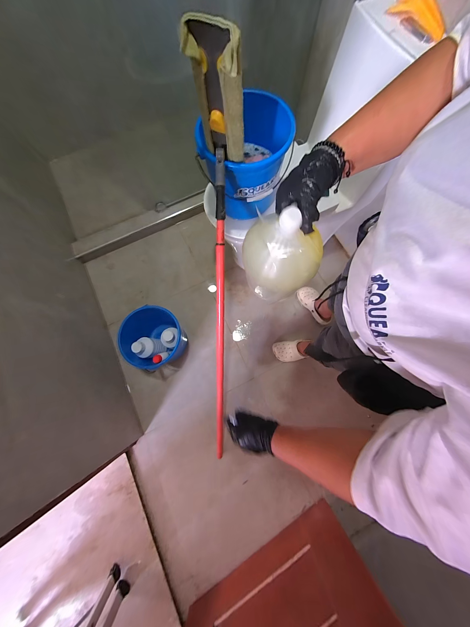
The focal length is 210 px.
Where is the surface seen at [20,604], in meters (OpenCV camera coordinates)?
(-0.852, 1.155, 0.835)

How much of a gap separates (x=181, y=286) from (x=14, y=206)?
0.825 metres

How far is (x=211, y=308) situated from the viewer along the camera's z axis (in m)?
1.145

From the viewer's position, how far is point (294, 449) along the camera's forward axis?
323mm

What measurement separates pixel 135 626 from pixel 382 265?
1440 millimetres

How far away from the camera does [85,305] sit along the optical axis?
103.7 cm

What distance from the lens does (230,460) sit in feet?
3.332

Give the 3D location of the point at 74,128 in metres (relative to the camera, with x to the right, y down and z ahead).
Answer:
(-1.018, -1.172, 1.332)

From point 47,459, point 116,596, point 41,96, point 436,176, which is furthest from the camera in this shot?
point 41,96

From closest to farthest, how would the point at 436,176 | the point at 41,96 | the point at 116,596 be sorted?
the point at 436,176 < the point at 116,596 < the point at 41,96

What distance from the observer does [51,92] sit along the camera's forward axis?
1165mm

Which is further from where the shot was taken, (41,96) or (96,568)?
(41,96)

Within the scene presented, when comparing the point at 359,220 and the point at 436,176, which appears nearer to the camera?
the point at 436,176

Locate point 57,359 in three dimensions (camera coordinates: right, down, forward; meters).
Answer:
(-0.633, 0.164, 0.751)

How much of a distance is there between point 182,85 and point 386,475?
1.641 metres

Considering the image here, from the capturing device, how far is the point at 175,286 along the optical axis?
3.981 ft

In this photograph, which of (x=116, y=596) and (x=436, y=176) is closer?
(x=436, y=176)

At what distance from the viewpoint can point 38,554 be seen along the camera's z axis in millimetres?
869

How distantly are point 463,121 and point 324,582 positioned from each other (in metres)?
1.127

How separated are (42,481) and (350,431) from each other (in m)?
0.746

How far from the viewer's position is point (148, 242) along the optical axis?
50.13 inches

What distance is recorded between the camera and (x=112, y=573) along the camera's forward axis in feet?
2.704

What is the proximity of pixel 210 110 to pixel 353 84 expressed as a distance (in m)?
0.604
